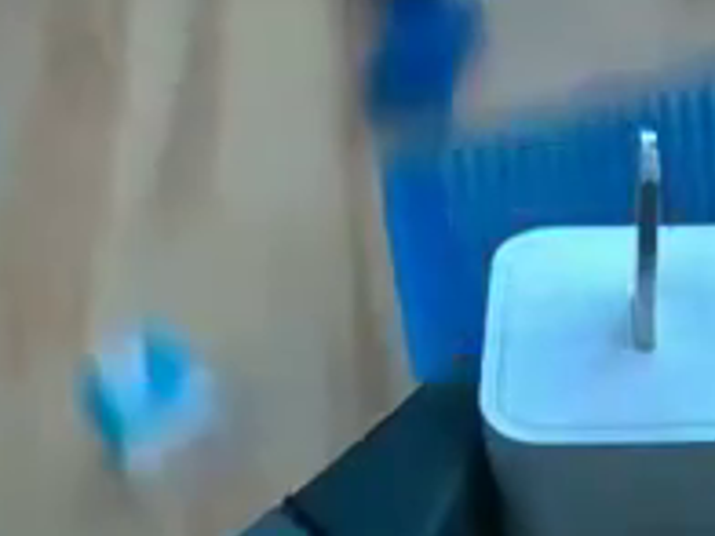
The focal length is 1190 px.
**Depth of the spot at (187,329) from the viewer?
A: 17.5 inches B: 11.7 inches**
A: 17.5 inches

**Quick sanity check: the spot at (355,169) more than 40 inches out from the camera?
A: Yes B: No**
B: No

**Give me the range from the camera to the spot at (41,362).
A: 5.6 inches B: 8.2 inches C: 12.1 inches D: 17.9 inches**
D: 17.9 inches

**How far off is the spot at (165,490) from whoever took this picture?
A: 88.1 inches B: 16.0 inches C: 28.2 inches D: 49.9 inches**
B: 16.0 inches

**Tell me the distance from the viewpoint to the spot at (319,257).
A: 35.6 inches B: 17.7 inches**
B: 17.7 inches

